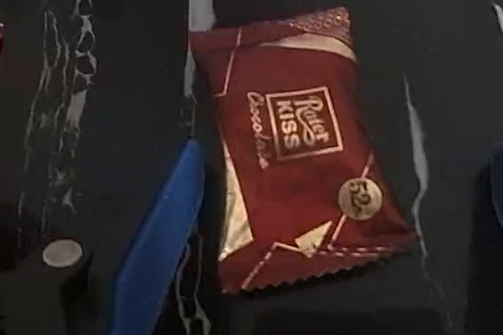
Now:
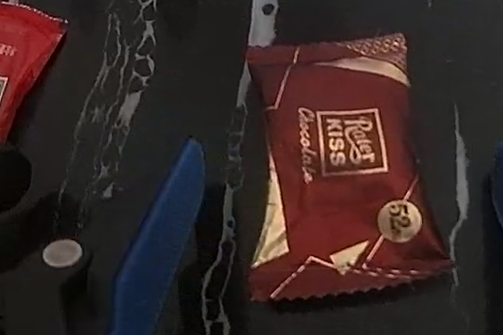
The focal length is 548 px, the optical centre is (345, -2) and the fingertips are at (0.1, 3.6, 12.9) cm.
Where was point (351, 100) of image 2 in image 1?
[299, 80]
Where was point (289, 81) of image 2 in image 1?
[235, 65]
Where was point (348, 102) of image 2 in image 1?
[296, 82]
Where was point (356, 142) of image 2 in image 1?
[308, 122]
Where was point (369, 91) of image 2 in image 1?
[316, 69]
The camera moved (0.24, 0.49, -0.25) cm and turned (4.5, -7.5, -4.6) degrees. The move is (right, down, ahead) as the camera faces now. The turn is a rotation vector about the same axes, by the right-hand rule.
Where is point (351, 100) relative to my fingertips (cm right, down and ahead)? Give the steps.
In image 1: (299, 80)
Lens distortion: small
Without the rotation = (299, 80) rotated by (-4.5, 7.5, 4.6) degrees = (362, 123)
Parallax in y = 123 - 100 = 23 px
Pixels from centre = 123 - (-2) = 125 px
Depth = (focal length · move down - pixels from centre · move ahead) / parallax = (548 · 0.49 - 125 · (-0.25)) / 23 = (268.52 - (-31.25)) / 23 = 299.77 / 23 = 13.0 cm
Right of the camera = (x - centre x) · depth / focal length = (351 - 345) · 13.0 / 548 = 0.1 cm
Down from the camera = (y - centre y) · depth / focal length = (100 - (-2)) · 13.0 / 548 = 2.4 cm
Offset = (right, down, depth) - fingertips = (0.1, 2.4, 13.0) - (0.1, 3.6, 12.9) = (0.0, -1.2, 0.1) cm
Between the fingers? maybe
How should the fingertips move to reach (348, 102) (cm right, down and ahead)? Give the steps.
In image 1: (296, 82)
Lens distortion: small
Without the rotation = (296, 82) rotated by (-4.5, 7.5, 4.6) degrees = (359, 125)
Parallax in y = 125 - 102 = 23 px
Pixels from centre = 125 - (-2) = 127 px
Depth = (focal length · move down - pixels from centre · move ahead) / parallax = (548 · 0.49 - 127 · (-0.25)) / 23 = (268.52 - (-31.75)) / 23 = 300.27 / 23 = 13.1 cm
Right of the camera = (x - centre x) · depth / focal length = (348 - 345) · 13.1 / 548 = 0.1 cm
Down from the camera = (y - centre y) · depth / focal length = (102 - (-2)) · 13.1 / 548 = 2.5 cm
Offset = (right, down, depth) - fingertips = (0.1, 2.5, 13.1) - (0.1, 3.6, 12.9) = (0.0, -1.1, 0.2) cm
Between the fingers? maybe
